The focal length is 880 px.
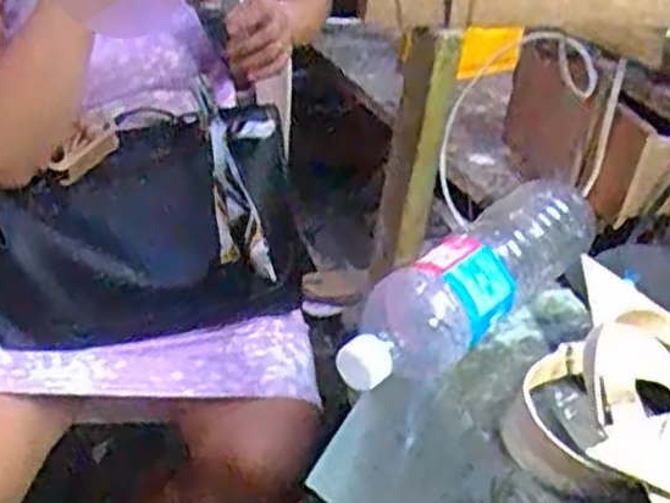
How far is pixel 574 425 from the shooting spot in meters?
0.612

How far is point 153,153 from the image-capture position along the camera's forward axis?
1024 mm

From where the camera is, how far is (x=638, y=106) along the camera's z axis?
77.0 centimetres

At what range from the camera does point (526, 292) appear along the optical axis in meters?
0.691

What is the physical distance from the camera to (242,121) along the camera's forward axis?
992 mm

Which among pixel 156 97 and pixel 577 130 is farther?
pixel 156 97

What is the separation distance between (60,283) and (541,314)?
57.9 cm

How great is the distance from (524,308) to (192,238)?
1.888 ft

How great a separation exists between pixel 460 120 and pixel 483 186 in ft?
0.454

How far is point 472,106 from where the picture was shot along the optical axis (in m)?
1.119

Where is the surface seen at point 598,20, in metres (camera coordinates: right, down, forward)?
(0.189, -0.166, 0.643)

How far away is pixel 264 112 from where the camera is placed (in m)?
1.007

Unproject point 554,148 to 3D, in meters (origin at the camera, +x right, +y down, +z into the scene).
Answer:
(0.207, -0.097, 0.841)

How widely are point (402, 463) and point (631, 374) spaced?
0.184 m

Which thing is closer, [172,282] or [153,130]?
[153,130]

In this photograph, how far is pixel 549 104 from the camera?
0.835 metres

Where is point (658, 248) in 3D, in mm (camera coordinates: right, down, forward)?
(280, -3, 775)

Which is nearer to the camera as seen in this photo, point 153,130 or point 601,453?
point 601,453

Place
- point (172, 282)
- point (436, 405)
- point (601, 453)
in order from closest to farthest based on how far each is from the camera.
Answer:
point (601, 453) → point (436, 405) → point (172, 282)

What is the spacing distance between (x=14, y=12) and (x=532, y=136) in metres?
0.547

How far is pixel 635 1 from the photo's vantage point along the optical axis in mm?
630

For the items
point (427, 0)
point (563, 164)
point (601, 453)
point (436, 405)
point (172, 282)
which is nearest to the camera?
point (601, 453)

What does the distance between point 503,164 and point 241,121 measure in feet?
0.978
